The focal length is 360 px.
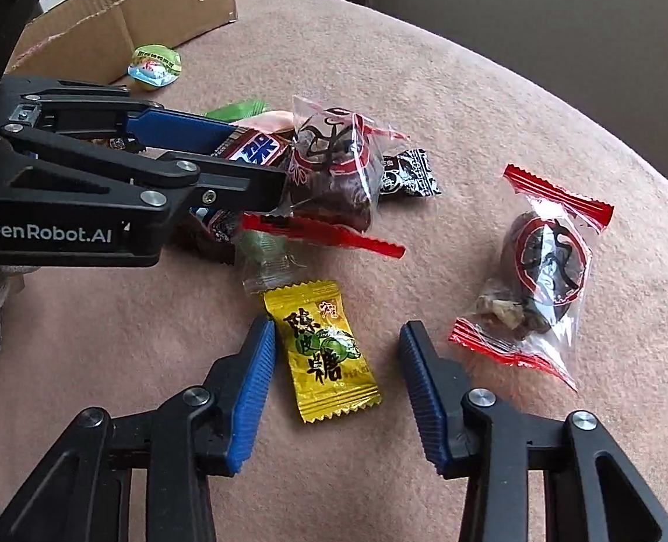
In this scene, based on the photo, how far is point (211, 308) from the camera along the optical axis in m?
0.130

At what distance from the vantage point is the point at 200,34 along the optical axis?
0.776 ft

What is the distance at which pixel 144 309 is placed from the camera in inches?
5.09

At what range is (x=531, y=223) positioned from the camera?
114 millimetres

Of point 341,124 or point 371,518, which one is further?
point 341,124

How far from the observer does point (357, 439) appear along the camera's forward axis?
0.109m

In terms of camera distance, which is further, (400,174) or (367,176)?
(400,174)

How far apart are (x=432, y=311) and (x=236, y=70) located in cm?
19.3

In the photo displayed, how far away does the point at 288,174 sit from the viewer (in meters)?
0.120

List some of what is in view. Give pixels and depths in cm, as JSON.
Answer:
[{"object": "yellow candy", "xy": [325, 353], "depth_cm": 11.5}]

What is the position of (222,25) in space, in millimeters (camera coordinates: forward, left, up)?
(244, 97, 209)

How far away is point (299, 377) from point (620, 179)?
7.94 inches

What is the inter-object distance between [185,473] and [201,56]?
26.3cm

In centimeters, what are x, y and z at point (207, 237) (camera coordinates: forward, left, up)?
(13.1, 4.8, 1.2)

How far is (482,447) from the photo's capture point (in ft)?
0.215

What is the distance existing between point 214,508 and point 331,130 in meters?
0.136

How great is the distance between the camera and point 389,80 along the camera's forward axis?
0.193m

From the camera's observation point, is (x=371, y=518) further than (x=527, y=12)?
No
